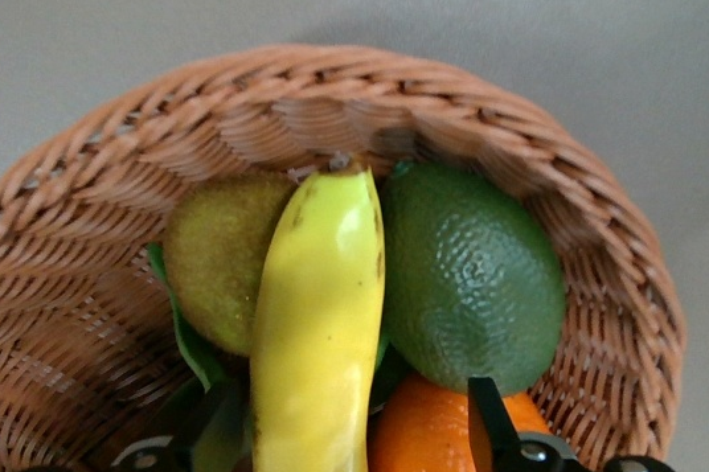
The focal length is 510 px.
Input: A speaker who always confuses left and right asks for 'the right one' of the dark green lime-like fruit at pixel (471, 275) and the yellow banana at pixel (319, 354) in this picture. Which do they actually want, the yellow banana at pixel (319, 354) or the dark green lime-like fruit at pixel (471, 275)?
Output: the yellow banana
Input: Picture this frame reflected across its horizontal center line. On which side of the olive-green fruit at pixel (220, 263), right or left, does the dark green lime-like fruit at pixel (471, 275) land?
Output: right
